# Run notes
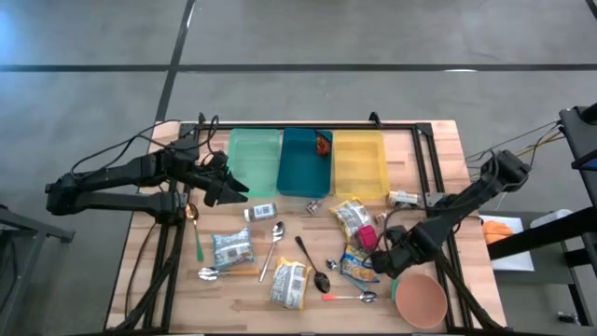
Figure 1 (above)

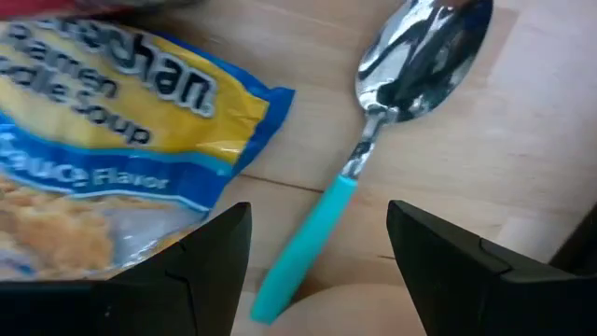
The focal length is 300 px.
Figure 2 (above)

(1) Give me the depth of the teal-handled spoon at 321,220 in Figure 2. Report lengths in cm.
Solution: About 14.9 centimeters.
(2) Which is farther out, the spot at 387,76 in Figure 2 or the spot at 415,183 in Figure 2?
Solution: My answer is the spot at 415,183 in Figure 2.
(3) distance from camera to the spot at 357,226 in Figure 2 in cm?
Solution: 16.4 centimeters from the camera.
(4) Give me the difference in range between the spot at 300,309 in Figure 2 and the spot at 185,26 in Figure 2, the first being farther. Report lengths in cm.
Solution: Something like 4.7 centimeters.
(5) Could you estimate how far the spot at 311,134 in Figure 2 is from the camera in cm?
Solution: Its depth is about 13.9 centimeters.
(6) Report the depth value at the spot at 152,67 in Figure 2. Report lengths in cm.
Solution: 10.3 centimeters from the camera.
